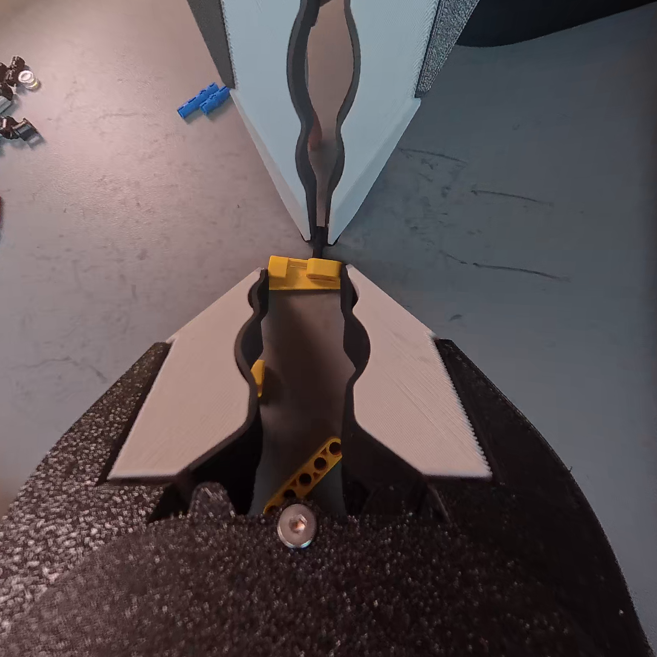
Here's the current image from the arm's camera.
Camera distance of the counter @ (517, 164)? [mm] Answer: 170 mm
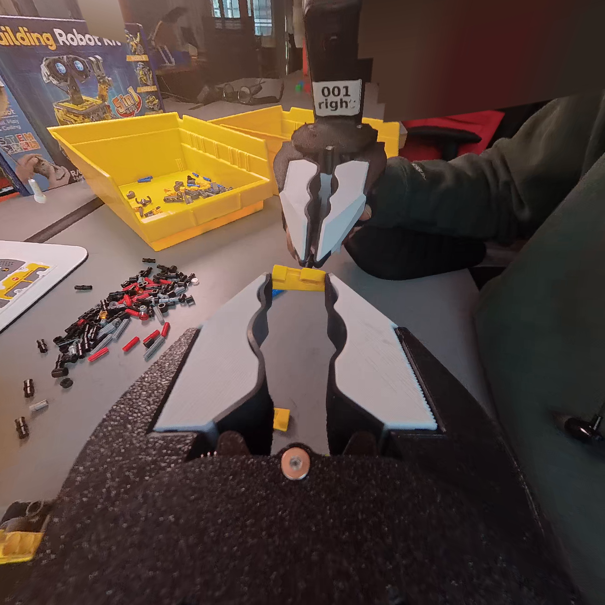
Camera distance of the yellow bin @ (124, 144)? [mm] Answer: 466 mm
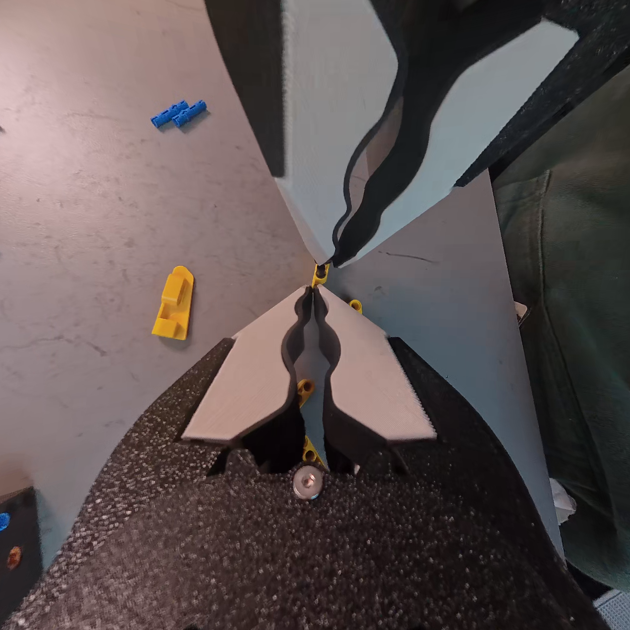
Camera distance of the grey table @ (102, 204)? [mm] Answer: 139 mm
